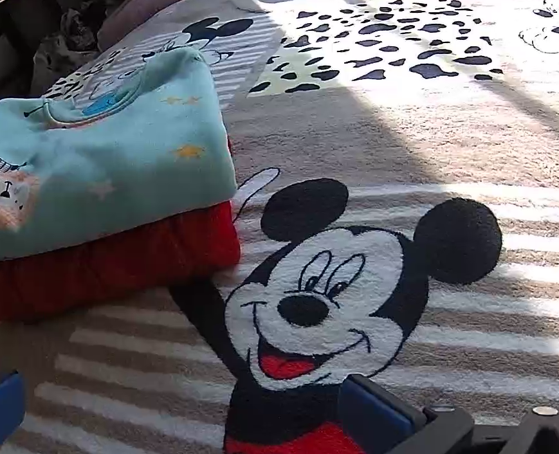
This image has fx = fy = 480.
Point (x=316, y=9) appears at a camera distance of 68.6 centimetres.
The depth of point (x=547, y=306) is 22.0 centimetres.
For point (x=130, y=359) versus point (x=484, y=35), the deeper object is point (x=484, y=35).
